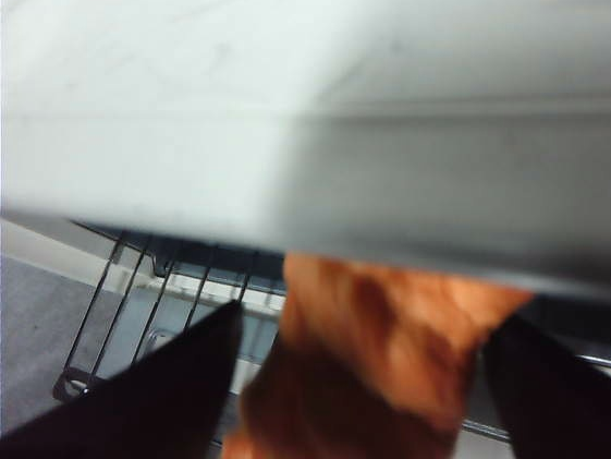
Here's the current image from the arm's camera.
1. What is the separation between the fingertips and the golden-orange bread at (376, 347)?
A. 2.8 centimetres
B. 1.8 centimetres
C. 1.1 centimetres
A. 2.8 centimetres
